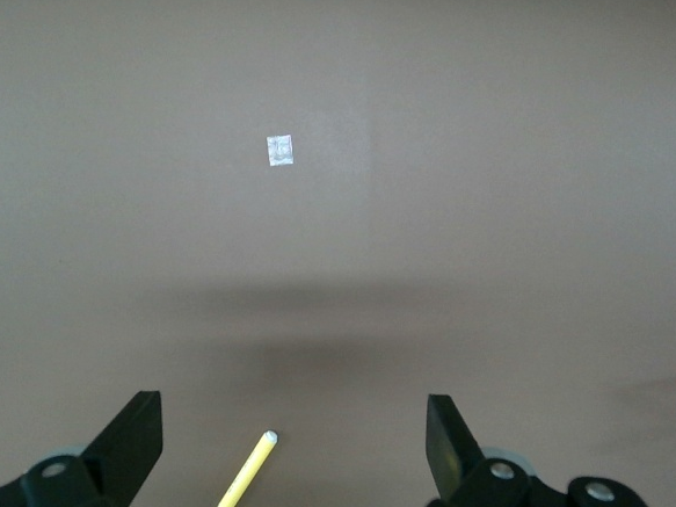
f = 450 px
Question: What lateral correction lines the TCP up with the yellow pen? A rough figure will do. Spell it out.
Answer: Left: five centimetres

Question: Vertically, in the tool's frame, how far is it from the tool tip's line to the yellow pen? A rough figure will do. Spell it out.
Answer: Down: eighteen centimetres

